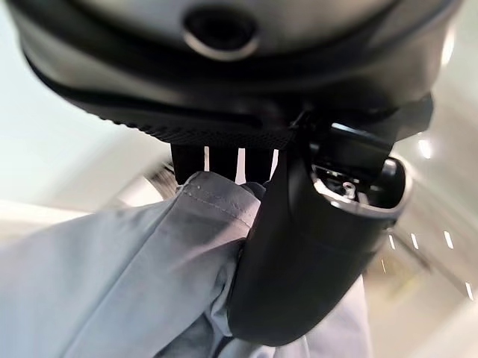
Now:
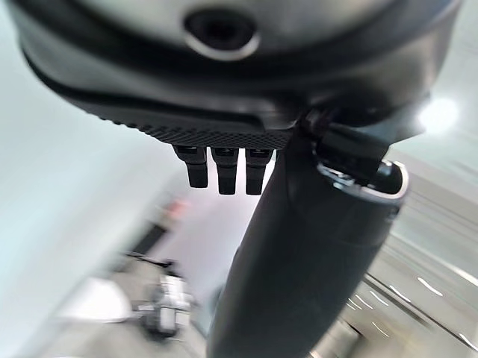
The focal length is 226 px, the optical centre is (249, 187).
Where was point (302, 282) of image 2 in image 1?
on the gripper
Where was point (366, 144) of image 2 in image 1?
on the gripper
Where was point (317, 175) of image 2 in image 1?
on the gripper
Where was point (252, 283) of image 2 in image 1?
on the gripper
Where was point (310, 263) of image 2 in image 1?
on the gripper
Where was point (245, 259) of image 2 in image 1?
on the gripper
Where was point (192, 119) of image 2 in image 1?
on the gripper
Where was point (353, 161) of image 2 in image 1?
on the gripper
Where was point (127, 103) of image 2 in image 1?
on the gripper
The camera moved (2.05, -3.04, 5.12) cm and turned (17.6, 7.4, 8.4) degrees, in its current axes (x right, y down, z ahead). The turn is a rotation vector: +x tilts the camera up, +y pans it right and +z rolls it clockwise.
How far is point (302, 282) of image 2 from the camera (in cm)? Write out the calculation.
Match in image 1: it moves with the camera, so can't triangulate
Depth by eye ~ 7.3 cm
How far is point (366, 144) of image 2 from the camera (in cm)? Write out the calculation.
Match in image 1: it moves with the camera, so can't triangulate
Depth by eye ~ 6.4 cm
